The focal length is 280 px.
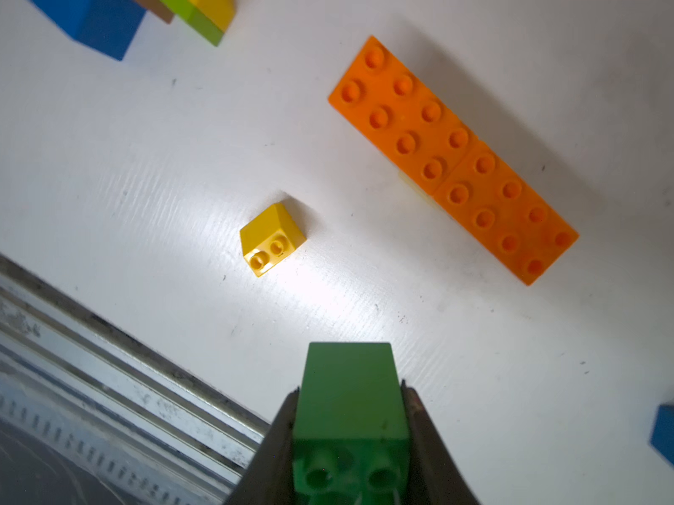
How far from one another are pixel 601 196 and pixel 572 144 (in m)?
0.038

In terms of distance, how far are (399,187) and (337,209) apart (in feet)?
0.146

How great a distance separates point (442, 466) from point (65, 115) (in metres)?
0.282

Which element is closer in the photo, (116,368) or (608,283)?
(608,283)

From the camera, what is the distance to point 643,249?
7.24 inches

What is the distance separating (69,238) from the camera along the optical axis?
217mm

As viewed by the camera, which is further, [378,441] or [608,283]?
[608,283]

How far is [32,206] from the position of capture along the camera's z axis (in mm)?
214

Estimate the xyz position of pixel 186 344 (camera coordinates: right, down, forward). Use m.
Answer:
(-0.119, 0.068, 0.229)

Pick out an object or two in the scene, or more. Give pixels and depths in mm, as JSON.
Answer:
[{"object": "green brick", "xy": [350, 384], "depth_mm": 92}, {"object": "loose yellow brick", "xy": [272, 238], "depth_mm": 173}, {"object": "orange plate", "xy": [451, 156], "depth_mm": 129}]

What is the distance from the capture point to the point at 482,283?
0.648 feet

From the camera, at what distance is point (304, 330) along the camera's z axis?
217 mm

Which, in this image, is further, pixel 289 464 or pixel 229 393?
pixel 229 393

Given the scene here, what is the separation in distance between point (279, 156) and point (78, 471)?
0.325 meters

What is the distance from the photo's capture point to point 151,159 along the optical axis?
0.198m

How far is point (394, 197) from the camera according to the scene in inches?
7.47

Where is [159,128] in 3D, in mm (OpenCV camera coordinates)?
(-120, -79, 193)

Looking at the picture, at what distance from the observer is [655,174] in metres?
0.174
